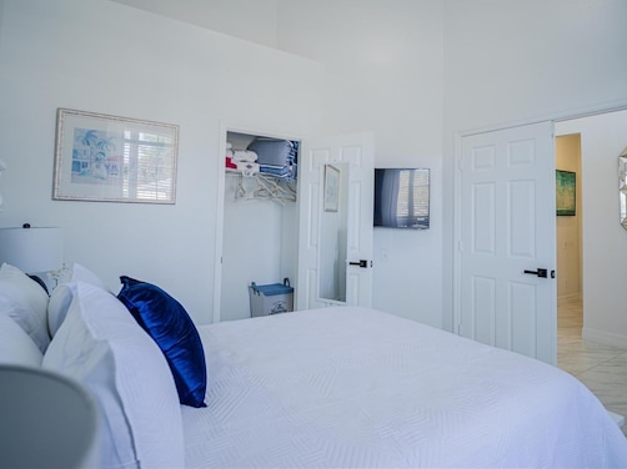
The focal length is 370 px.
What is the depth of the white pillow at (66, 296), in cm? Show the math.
Opposite edges: (48, 330), (101, 280)
Real span ≈ 25.3 cm
Span in the image = √((101 - 48)² + (330 - 280)²) = 73 px
Distance = focal length · real span / span in the image = 370 · 25.3 / 73 = 128.2 cm
